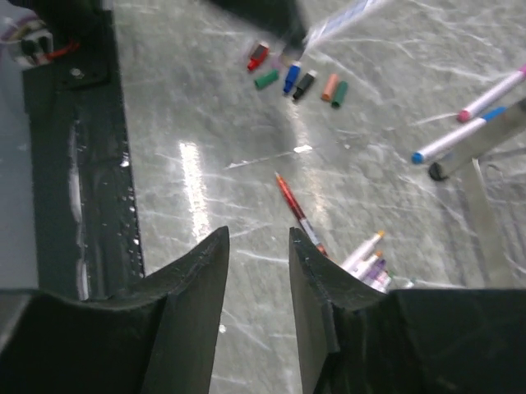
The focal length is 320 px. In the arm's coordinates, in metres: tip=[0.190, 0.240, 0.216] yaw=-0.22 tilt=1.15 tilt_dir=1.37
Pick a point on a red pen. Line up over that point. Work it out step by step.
Red pen: at (292, 204)
Spot straight below the gripper: (277, 263)
Gap right in the picture ≈ 0.018 m
Gap up in the picture ≈ 0.063 m
Picture right, in the arm's axes = (cos(yaw), sin(yaw)) = (cos(-0.22), sin(-0.22)) = (0.976, -0.218)
Picture up, in the arm's axes = (-sin(yaw), cos(yaw)) = (0.218, 0.976)
Move = gap right × picture right + gap up × picture up = 0.018 × (0.976, -0.218) + 0.063 × (0.218, 0.976) = (0.031, 0.058) m
New position = tip + move = (0.190, 0.240) + (0.031, 0.058) = (0.221, 0.298) m
Length of the move = √(0.031² + 0.058²) = 0.066 m
Lined up already (within 0.02 m)? 0.066 ≥ 0.02, so no
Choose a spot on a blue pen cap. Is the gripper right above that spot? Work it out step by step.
Blue pen cap: at (292, 74)
Spot straight below the gripper: (277, 263)
Gap right in the picture ≈ 0.021 m
Gap up in the picture ≈ 0.223 m
Picture right, in the arm's axes = (cos(yaw), sin(yaw)) = (cos(-0.22), sin(-0.22)) = (0.976, -0.218)
Picture up, in the arm's axes = (-sin(yaw), cos(yaw)) = (0.218, 0.976)
Move = gap right × picture right + gap up × picture up = 0.021 × (0.976, -0.218) + 0.223 × (0.218, 0.976) = (0.069, 0.213) m
New position = tip + move = (0.190, 0.240) + (0.069, 0.213) = (0.259, 0.453) m
Length of the move = √(0.069² + 0.213²) = 0.224 m
Lined up (within 0.02 m)? 0.224 ≥ 0.02, so no
